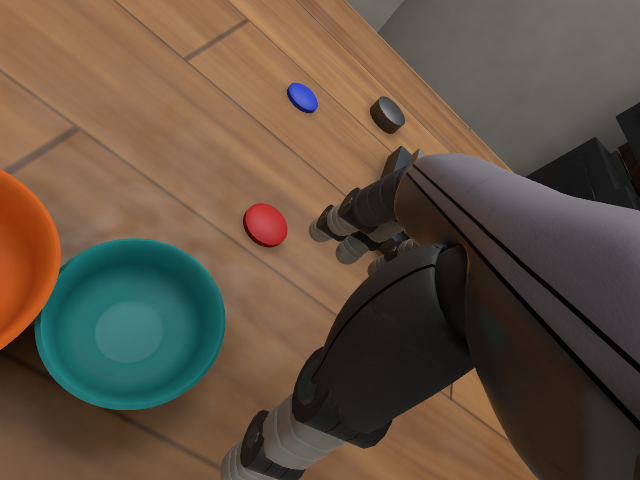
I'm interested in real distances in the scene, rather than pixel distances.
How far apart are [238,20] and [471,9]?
7.396ft

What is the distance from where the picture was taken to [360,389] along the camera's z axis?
8.4 centimetres

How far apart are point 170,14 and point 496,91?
251.9 centimetres

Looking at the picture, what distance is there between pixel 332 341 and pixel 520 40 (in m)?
2.659

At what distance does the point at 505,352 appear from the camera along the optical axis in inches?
2.23

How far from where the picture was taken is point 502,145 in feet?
8.564

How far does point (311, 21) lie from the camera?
509 mm

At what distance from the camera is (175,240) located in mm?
251

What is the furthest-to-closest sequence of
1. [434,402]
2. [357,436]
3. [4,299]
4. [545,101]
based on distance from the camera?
[545,101] > [434,402] > [4,299] > [357,436]

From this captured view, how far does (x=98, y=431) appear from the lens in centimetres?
18.3

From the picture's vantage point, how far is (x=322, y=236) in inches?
7.69

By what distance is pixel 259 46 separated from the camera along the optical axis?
410mm

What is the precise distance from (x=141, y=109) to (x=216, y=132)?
5.9 cm

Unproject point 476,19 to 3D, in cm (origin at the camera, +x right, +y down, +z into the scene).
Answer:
(91.3, -128.6, 215.8)

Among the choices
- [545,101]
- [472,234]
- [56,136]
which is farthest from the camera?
[545,101]

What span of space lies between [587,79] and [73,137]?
2.761 m

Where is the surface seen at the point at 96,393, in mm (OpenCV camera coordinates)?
(-98, 68, 163)

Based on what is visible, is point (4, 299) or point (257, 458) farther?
point (4, 299)

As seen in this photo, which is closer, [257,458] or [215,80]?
[257,458]

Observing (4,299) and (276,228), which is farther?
(276,228)

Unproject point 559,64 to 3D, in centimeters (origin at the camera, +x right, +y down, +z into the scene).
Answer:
(141.3, -103.6, 218.2)

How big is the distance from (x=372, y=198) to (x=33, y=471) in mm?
191

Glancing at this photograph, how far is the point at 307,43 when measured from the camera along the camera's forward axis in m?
0.476
